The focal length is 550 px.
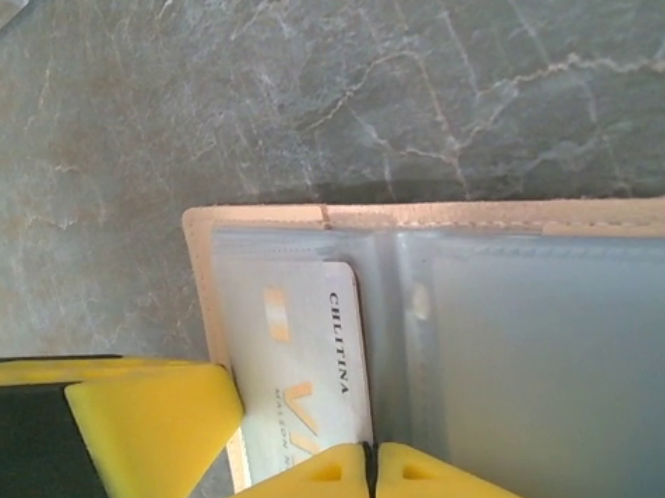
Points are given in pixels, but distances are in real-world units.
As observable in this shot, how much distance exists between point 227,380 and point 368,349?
2.05 inches

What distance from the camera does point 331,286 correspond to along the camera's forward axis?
97 mm

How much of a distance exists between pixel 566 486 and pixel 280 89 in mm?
86

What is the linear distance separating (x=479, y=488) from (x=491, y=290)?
1.06 inches

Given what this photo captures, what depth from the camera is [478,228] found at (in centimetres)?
7.8

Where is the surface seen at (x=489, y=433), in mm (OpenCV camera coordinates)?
(24, 28, 81)

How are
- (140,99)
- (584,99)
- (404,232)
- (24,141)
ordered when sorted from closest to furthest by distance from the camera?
1. (584,99)
2. (404,232)
3. (140,99)
4. (24,141)

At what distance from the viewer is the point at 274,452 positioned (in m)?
0.124

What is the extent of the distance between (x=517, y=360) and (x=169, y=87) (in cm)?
10.9

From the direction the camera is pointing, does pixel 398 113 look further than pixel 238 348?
No

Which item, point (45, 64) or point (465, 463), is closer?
point (465, 463)

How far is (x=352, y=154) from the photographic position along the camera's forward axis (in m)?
0.099

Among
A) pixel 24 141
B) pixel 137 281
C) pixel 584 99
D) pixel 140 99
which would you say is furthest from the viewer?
pixel 24 141

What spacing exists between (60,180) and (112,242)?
4.4 centimetres

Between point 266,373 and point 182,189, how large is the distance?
57 millimetres

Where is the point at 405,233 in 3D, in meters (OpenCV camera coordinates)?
(0.012, -0.002, 0.087)

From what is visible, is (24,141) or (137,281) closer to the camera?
(137,281)

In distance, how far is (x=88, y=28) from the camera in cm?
16.6

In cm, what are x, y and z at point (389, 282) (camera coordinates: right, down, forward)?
(0.9, 0.6, 8.9)

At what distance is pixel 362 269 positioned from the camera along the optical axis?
0.302 ft

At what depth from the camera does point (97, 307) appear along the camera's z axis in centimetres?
22.6

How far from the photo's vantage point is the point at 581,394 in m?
0.068

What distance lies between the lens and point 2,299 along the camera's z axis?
364 millimetres
